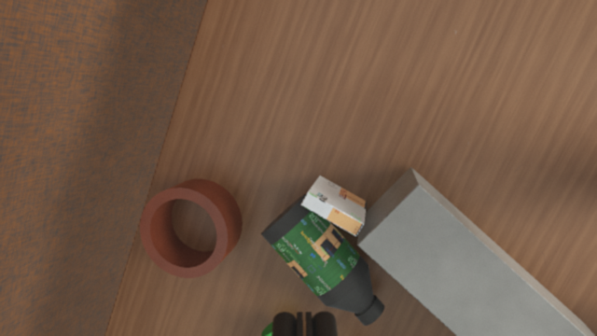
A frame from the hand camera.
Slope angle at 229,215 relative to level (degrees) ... 90
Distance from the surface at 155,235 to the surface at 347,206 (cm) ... 22
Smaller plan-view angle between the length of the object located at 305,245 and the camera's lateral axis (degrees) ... 47
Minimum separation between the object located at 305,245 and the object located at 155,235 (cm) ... 3
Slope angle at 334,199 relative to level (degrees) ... 90
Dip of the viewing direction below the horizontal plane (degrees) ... 75
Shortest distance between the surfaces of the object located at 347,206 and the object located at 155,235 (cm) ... 9
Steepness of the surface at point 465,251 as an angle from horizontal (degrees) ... 0
